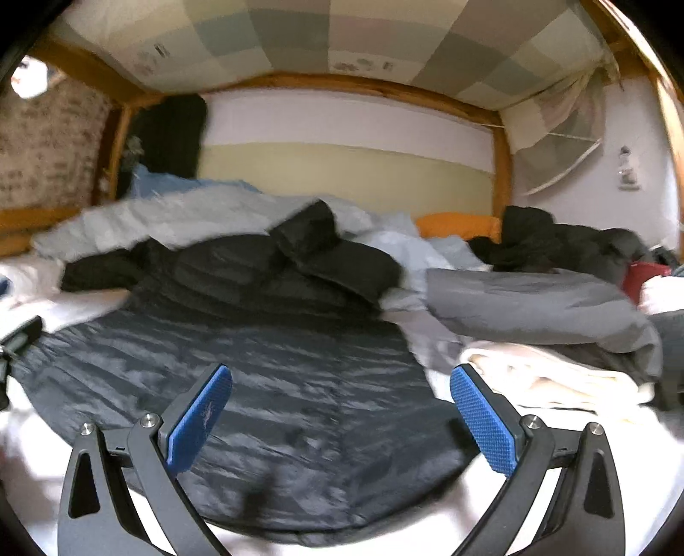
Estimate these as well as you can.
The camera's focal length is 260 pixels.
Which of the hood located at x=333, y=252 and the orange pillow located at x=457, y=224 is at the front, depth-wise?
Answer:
the hood
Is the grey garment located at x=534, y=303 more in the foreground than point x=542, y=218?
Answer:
yes
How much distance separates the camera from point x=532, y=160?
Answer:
approx. 79.9cm
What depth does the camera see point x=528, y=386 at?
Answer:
approx. 23.8cm
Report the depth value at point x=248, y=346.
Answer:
approx. 31.0cm
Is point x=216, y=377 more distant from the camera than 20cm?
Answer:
no
